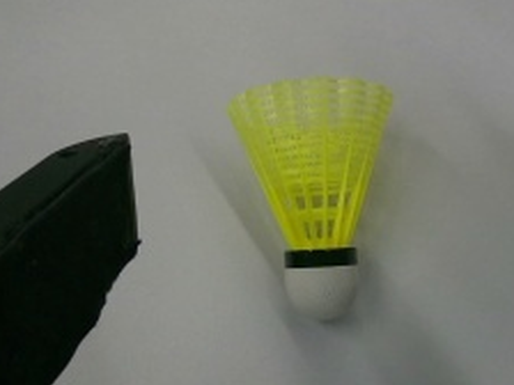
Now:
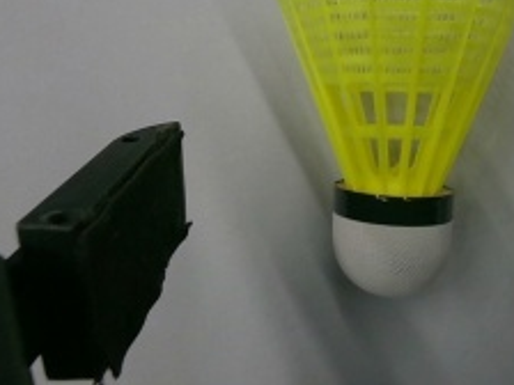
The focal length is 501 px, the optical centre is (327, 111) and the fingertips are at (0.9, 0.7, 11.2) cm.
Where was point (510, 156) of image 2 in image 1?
[393, 227]
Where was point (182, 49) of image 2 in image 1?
[171, 178]
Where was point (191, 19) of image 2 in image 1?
[177, 159]
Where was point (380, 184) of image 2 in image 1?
[312, 244]
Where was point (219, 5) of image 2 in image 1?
[196, 150]
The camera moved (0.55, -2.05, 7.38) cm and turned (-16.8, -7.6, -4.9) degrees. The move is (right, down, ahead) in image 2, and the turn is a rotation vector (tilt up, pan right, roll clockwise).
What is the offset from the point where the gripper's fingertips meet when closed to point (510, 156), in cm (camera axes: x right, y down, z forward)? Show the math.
Match in image 1: (393, 227)
Lens distortion: small
With the camera's turn undone = (393, 227) rotated by (16.8, 7.6, 4.9) degrees = (456, 87)
Parallax in y = 87 - 156 = -69 px
Pixels from centre = 87 - 111 = -24 px
Depth = (focal length · move down - pixels from centre · move ahead) / parallax = (501 · (-2.05) - (-24) · 7.38) / (-69) = (-1027.05 - (-177.12)) / (-69) = -849.93 / (-69) = 12.3 cm
Right of the camera = (x - centre x) · depth / focal length = (510 - 327) · 12.3 / 501 = 4.5 cm
Down from the camera = (y - centre y) · depth / focal length = (156 - 111) · 12.3 / 501 = 1.1 cm
Offset = (right, down, depth) - fingertips = (4.5, 1.1, 12.3) - (0.9, 0.7, 11.2) = (3.6, 0.4, 1.1) cm
If I closed now, would that point be between the fingertips? maybe
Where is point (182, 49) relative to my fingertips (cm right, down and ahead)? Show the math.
Match in image 1: (171, 178)
Lens distortion: small
With the camera's turn undone = (171, 178) rotated by (16.8, 7.6, 4.9) degrees = (242, 20)
Parallax in x = 242 - 182 = 60 px
Pixels from centre = 242 - 327 = -85 px
Depth = (focal length · move right - pixels from centre · move ahead) / parallax = (501 · 0.55 - (-85) · 7.38) / 60 = (275.55 - (-627.3)) / 60 = 902.85 / 60 = 15.0 cm
Right of the camera = (x - centre x) · depth / focal length = (182 - 327) · 15.0 / 501 = -4.3 cm
Down from the camera = (y - centre y) · depth / focal length = (49 - 111) · 15.0 / 501 = -1.9 cm
Offset = (right, down, depth) - fingertips = (-4.3, -1.9, 15.0) - (0.9, 0.7, 11.2) = (-5.2, -2.6, 3.8) cm
If I closed now, would that point be between the fingertips? no
